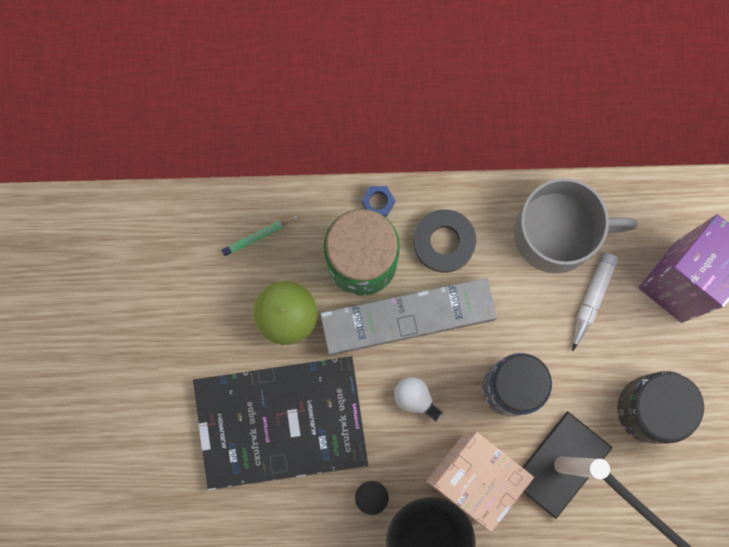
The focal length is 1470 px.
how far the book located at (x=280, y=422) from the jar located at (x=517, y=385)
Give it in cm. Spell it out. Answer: Twenty-eight centimetres
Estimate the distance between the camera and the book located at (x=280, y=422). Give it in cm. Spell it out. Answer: One hundred sixty centimetres
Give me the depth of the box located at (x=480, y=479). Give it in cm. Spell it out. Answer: One hundred forty-two centimetres
